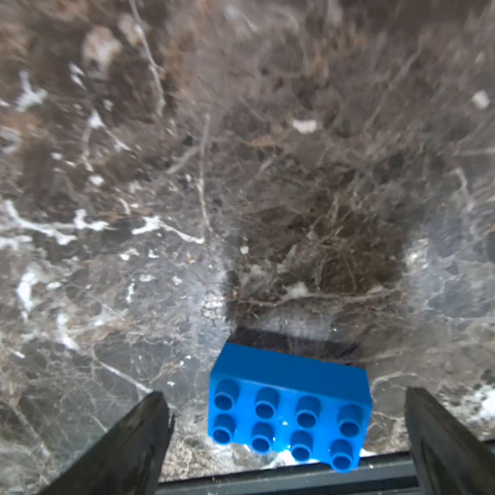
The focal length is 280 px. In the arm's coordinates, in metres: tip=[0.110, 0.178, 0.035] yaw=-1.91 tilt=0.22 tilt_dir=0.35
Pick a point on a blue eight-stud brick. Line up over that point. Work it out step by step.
Blue eight-stud brick: at (289, 407)
Going straight down, the gripper lands at: (296, 366)
Offset right in the picture ≈ -0.001 m
Offset up in the picture ≈ -0.012 m
Picture right, in the arm's axes = (cos(yaw), sin(yaw)) = (cos(-1.91), sin(-1.91)) = (-0.333, -0.943)
Picture up, in the arm's axes = (-sin(yaw), cos(yaw)) = (0.943, -0.333)
Move = offset right · picture right + offset up · picture up = -0.001 · (-0.333, -0.943) + (-0.012) · (0.943, -0.333) = (-0.011, 0.005) m
Target = tip + move = (0.110, 0.178) + (-0.011, 0.005) = (0.099, 0.183) m
Length of the move = √((-0.011)² + 0.005²) = 0.012 m
Lined up before the move (within 0.02 m)? 0.012 < 0.02, so yes
